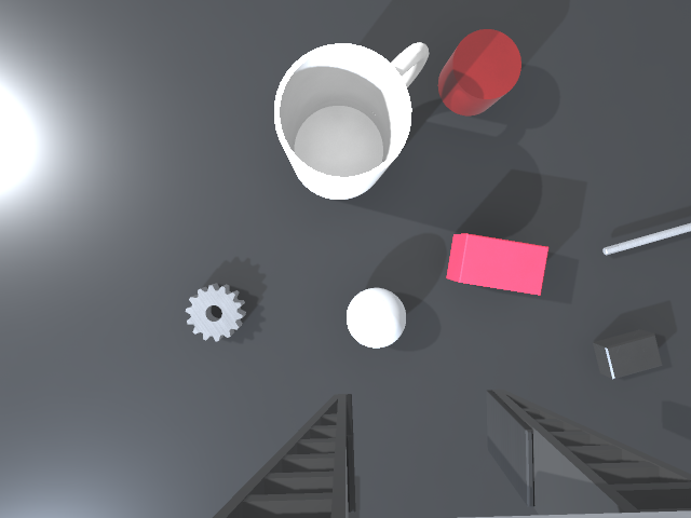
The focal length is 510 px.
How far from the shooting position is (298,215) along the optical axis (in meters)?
0.379

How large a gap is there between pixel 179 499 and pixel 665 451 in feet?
1.238

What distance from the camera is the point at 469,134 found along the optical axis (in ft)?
1.249

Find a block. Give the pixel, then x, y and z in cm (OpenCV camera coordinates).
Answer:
(497, 263), at (10.4, 0.3, 34.6)

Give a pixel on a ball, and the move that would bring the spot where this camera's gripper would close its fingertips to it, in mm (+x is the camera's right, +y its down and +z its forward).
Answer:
(376, 317), offset (-1, -8, 192)

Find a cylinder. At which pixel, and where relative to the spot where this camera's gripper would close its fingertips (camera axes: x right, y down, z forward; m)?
(479,72), offset (0.067, -0.171, 0.186)

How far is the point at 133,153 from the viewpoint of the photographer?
373 millimetres

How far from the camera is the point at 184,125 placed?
0.374 meters

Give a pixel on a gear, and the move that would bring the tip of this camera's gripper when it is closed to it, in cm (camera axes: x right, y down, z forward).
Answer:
(206, 317), offset (-12.1, -0.6, 21.4)

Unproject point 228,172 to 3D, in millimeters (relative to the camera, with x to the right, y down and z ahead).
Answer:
(-87, -65, 376)

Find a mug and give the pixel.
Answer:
(346,116)

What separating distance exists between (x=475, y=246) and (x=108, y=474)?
31.9 centimetres

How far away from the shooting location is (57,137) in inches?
14.60

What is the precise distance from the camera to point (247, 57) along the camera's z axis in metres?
0.373

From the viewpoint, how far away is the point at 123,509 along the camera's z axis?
383 mm

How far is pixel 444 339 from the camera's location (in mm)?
386

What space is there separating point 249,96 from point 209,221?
0.097 m

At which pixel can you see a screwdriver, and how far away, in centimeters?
(647, 239), 37.4 centimeters

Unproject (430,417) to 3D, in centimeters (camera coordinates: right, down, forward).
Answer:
(6.5, 12.1, 38.8)

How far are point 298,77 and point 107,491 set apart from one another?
33.3cm
